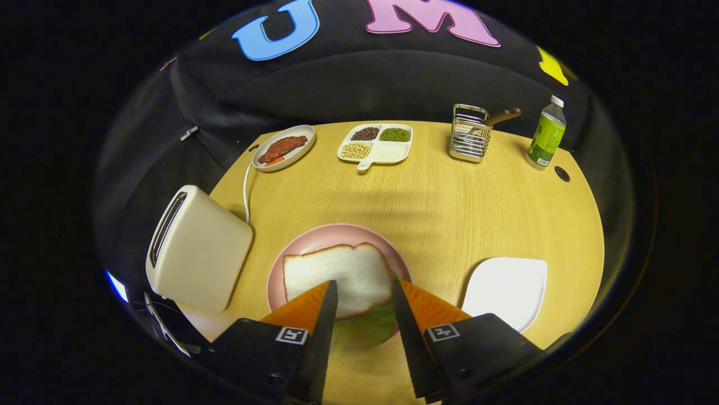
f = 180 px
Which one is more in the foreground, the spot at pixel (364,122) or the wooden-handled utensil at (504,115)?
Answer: The wooden-handled utensil at (504,115).
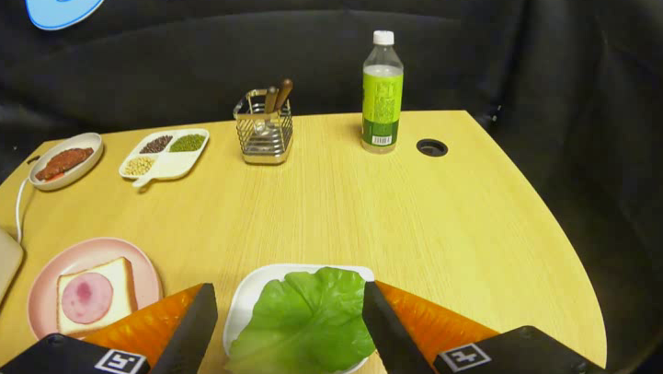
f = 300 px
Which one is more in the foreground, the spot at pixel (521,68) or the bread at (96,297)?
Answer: The bread at (96,297).
